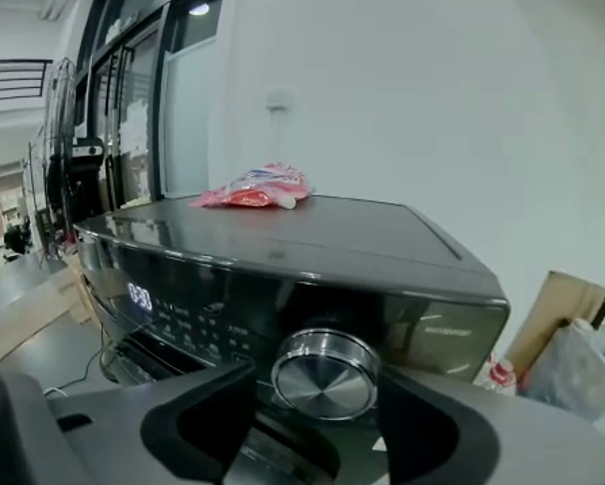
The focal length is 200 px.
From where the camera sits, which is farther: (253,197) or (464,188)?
(464,188)

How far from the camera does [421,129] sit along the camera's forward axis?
66.1 cm

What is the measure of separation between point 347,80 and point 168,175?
158.9 centimetres

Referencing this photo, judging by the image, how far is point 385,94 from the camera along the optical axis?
0.668m

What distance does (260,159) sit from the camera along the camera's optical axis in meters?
0.906

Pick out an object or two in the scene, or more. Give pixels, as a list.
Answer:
- dial (328, 375)

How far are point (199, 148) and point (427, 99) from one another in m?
1.458

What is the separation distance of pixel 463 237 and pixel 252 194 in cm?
82.4

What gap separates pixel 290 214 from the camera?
279 millimetres

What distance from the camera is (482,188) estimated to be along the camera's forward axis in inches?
24.90

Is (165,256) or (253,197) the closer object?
(165,256)

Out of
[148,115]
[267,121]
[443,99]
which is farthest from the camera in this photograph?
[148,115]

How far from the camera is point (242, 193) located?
0.346m

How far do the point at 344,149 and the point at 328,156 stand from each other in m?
0.070

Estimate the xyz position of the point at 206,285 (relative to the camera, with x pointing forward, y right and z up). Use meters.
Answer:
(0.109, -0.055, -0.023)

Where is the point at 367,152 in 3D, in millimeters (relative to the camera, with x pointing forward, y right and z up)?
(754, 248, 354)

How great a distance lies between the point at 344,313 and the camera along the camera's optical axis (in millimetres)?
92

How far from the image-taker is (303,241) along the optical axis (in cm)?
12.7
